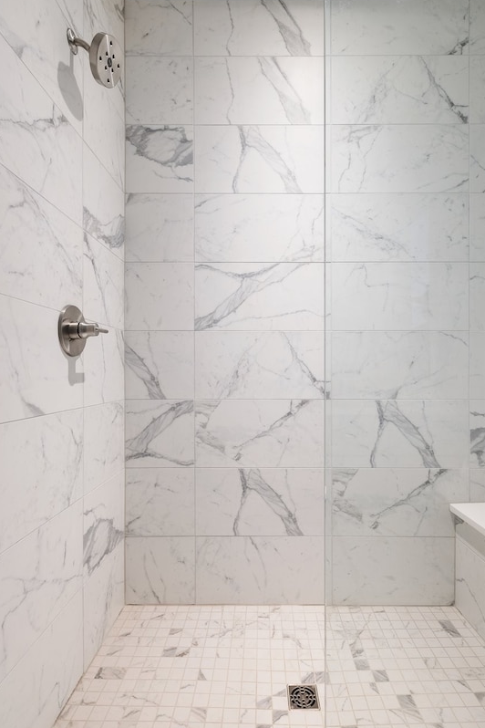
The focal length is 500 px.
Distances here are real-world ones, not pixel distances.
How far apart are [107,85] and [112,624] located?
1783 mm

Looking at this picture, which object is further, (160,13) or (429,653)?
(160,13)

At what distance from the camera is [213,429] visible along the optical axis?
1.97m

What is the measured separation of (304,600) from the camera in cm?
192

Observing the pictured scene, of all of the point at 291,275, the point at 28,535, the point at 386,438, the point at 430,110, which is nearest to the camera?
the point at 430,110

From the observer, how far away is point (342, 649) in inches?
22.3

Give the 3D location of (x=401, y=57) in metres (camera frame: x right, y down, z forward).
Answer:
(0.13, -0.25, 0.41)

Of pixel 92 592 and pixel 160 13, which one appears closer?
pixel 92 592

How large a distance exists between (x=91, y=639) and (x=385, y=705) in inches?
54.7

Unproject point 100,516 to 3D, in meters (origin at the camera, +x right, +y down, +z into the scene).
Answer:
(-0.48, 0.52, 1.68)

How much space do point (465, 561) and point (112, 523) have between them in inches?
65.1

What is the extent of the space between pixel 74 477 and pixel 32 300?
1.77 feet

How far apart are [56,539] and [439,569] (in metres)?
1.17

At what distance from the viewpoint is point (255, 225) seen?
1.98m

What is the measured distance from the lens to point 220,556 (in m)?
1.95

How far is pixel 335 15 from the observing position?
2.18 ft

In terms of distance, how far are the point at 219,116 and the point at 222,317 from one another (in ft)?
2.57

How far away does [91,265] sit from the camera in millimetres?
1620

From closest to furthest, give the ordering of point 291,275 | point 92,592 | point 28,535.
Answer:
point 28,535 → point 92,592 → point 291,275

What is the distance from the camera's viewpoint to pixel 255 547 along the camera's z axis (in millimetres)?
1943

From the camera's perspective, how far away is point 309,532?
193 cm

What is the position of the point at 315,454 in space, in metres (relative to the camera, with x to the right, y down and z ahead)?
(0.29, 0.36, 1.94)
